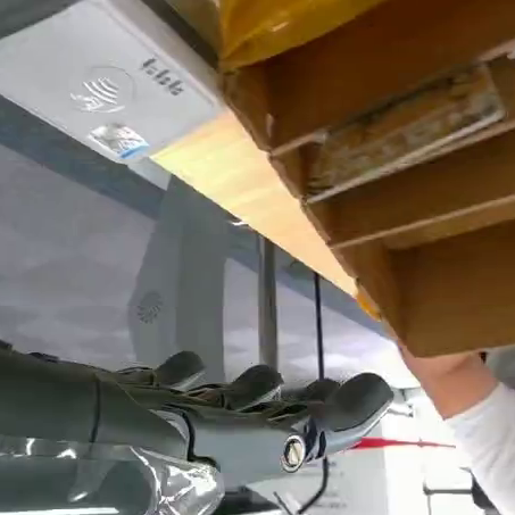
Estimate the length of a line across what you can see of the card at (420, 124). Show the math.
True size ≈ 6.9 cm
Opposite edges: (309, 174), (497, 90)
Apparent size = √((497 − 309)² + (174 − 90)²) = 206 px
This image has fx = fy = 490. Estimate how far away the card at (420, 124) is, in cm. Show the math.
Depth = focal length × true size ÷ apparent size = 490 × 6.9 ÷ 206 = 16.4 cm
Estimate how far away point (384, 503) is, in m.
4.700
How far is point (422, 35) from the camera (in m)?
0.152
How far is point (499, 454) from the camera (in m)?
0.673
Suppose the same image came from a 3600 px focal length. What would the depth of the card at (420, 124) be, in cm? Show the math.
Depth = focal length × true size ÷ apparent size = 3600 × 6.9 ÷ 206 = 120.6 cm
